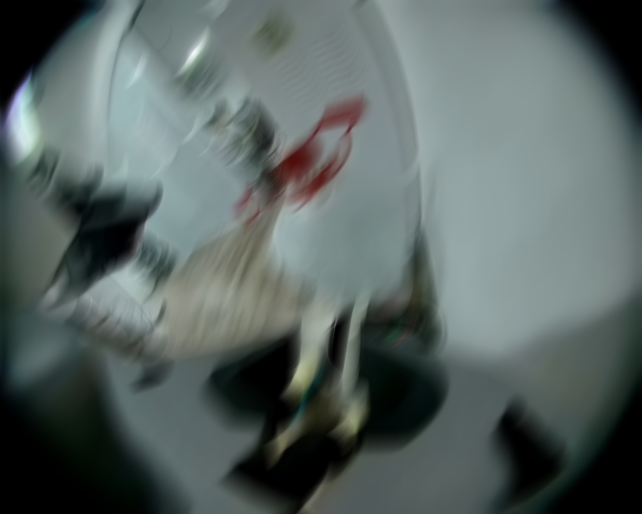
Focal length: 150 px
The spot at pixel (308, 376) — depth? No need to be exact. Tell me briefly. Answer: 42 cm, roughly.
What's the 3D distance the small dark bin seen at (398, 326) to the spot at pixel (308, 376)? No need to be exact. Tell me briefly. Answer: Straight line: 33 cm.
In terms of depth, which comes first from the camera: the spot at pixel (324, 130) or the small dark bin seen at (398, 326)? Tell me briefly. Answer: The closer one is the spot at pixel (324, 130).
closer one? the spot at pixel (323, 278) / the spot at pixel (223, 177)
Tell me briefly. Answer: The spot at pixel (323, 278), I think.
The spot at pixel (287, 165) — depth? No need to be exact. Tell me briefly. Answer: It's about 17 cm away.
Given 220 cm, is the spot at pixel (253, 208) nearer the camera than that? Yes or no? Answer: yes
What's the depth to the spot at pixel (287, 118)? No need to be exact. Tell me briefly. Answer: Roughly 25 cm from the viewpoint.
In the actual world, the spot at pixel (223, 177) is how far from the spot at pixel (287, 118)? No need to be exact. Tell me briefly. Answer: approx 141 cm
